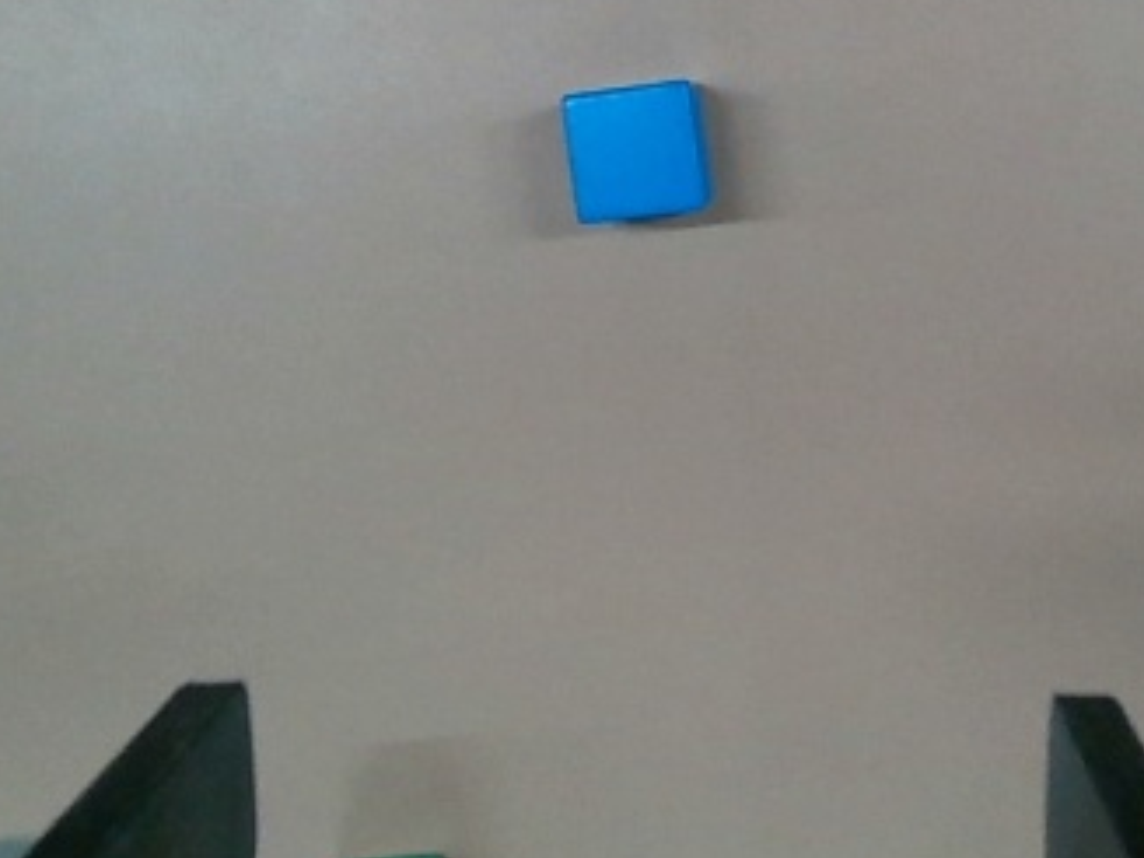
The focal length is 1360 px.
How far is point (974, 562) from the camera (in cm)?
56.9
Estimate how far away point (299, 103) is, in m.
0.56
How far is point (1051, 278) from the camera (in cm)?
55.9
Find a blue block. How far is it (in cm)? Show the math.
Pixel: (634, 148)
Edge pixels: (569, 165), (714, 144)
Size in the image = √((714 - 569)² + (165 - 144)²) = 147 px
Real size ≈ 5.6 cm
Depth = focal length · real size / size in the image = 1360 · 5.6 / 147 = 51.8 cm
